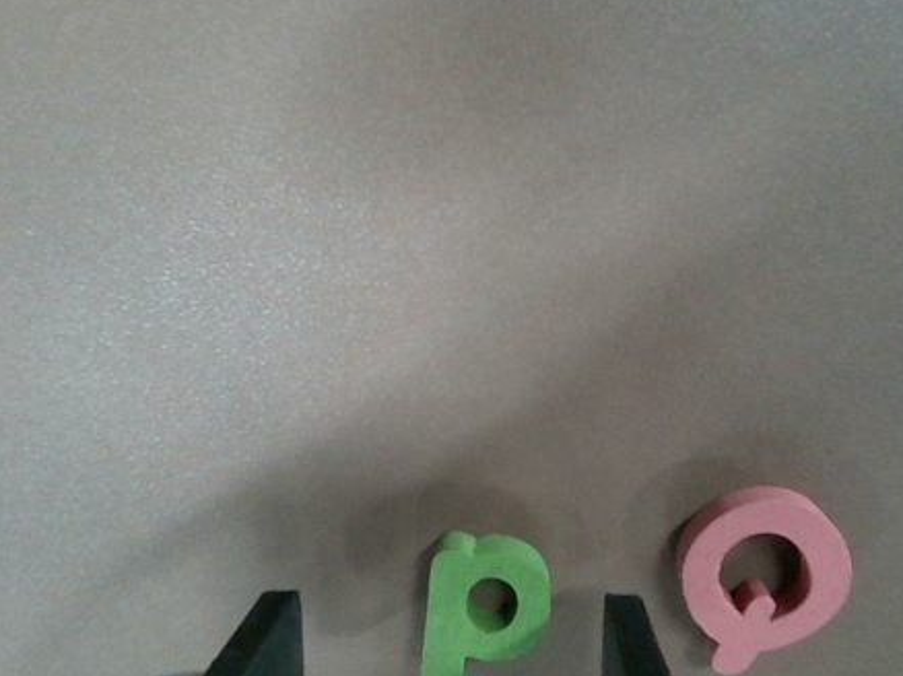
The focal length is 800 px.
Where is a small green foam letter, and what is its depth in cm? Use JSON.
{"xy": [483, 604], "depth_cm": 16.5}
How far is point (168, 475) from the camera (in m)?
0.16
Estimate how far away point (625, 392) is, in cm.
15.6
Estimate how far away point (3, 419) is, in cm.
15.7
